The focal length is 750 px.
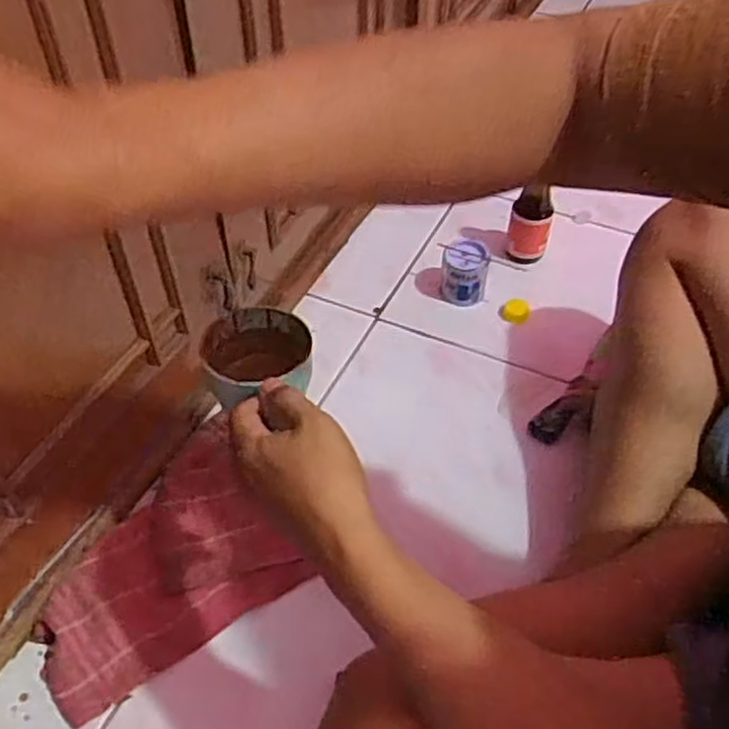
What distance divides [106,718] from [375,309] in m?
0.535

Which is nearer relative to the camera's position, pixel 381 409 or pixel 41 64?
pixel 41 64

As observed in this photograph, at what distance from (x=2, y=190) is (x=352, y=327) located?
0.661m

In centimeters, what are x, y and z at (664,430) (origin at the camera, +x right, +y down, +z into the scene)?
(26.6, 5.8, 66.2)

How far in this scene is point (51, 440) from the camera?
628 millimetres

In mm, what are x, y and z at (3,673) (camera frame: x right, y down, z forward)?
(-307, 263, 634)

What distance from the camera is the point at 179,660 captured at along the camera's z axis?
0.642 metres

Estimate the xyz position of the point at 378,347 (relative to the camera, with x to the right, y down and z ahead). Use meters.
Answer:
(0.016, -0.020, 0.892)

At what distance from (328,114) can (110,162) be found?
0.307ft

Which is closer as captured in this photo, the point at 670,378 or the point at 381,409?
the point at 670,378

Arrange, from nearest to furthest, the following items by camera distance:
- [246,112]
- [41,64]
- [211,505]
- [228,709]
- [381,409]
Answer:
1. [246,112]
2. [41,64]
3. [228,709]
4. [211,505]
5. [381,409]

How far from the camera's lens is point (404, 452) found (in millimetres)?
803

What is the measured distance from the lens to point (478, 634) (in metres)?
0.400

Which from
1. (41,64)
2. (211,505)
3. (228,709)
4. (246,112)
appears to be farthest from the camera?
(211,505)

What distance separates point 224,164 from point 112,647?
1.597 ft

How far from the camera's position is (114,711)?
2.022ft

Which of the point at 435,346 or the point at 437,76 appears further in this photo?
the point at 435,346

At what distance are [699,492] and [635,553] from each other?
0.086m

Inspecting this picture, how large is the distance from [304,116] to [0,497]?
427 millimetres

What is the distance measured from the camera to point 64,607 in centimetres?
65.1

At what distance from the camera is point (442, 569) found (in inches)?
29.51

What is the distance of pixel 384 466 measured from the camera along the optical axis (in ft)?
2.595

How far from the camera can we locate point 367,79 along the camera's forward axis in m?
0.330
